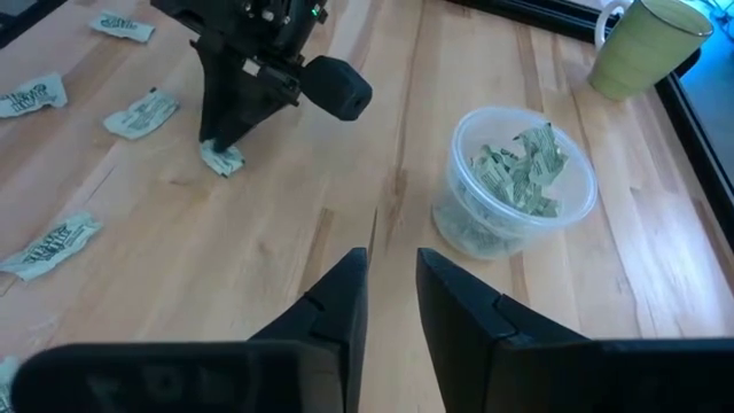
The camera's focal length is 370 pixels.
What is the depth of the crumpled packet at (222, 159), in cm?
30.3
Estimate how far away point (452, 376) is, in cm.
8.0
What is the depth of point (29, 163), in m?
0.275
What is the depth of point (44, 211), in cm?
25.7
